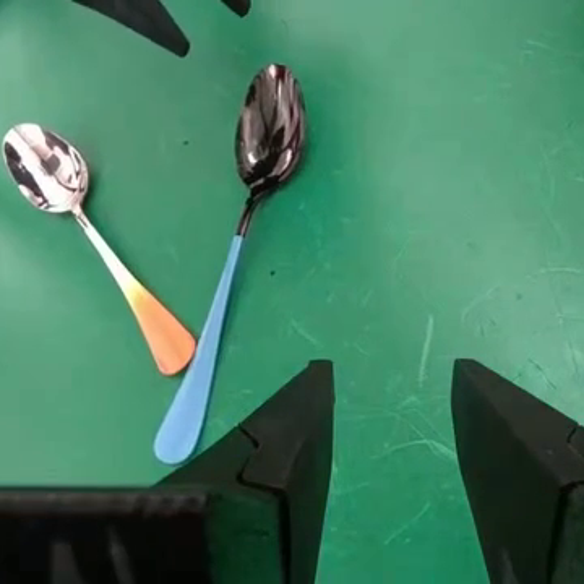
[request] Shifting the gripper to the camera's left: is that moving closer to the light blue handle?
[reply] Yes
[request] A gripper heading camera-right to come level with the light blue handle halts here. Which error is this, overshot or stopped short?
[reply] Overshot
